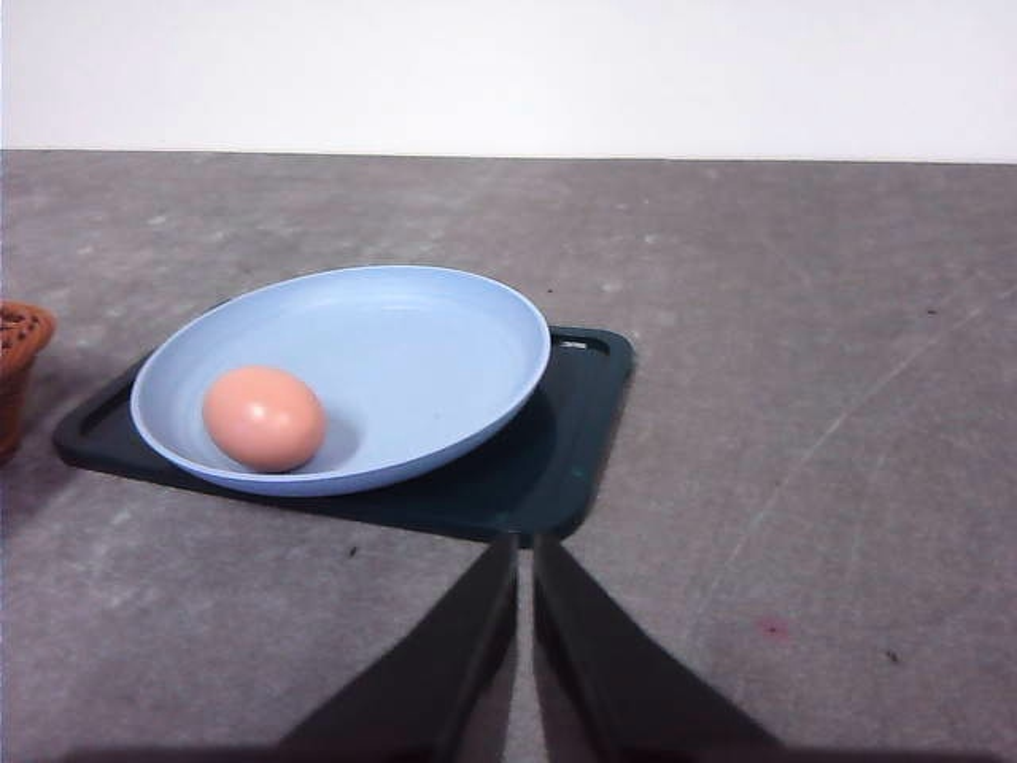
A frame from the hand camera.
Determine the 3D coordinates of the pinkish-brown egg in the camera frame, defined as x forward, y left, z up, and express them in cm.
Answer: [29.8, 10.6, -1.6]
